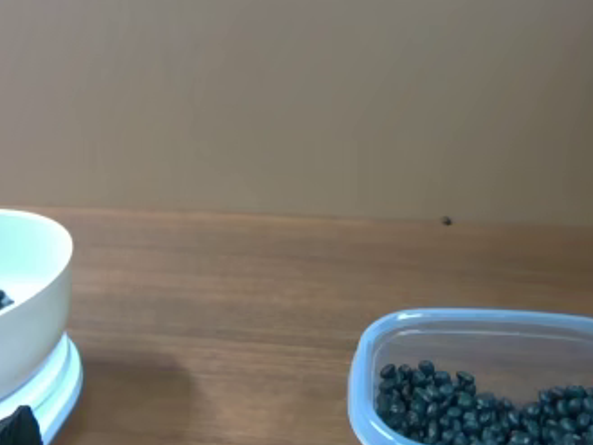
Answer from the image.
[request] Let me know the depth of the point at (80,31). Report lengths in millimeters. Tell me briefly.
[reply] In this image, the depth of the point at (80,31) is roughly 591 mm.
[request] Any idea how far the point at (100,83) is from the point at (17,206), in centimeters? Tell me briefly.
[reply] Going straight from the point at (100,83) to the point at (17,206) covers 18.3 cm.
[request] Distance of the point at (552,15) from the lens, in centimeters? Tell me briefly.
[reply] The estimated depth of the point at (552,15) from the camera is 52.4 cm.
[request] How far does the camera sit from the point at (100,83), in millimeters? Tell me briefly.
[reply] The depth of the point at (100,83) is 612 mm.
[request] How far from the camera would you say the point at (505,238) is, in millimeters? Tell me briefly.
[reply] Seen from the camera, the point at (505,238) lies at a depth of 584 mm.
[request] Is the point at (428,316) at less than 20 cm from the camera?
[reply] No
